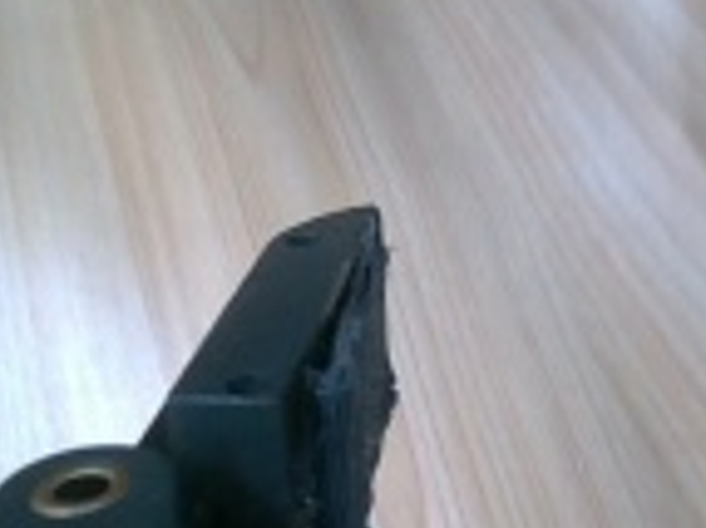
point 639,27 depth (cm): 27.9
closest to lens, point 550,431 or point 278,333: point 278,333
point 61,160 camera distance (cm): 29.3
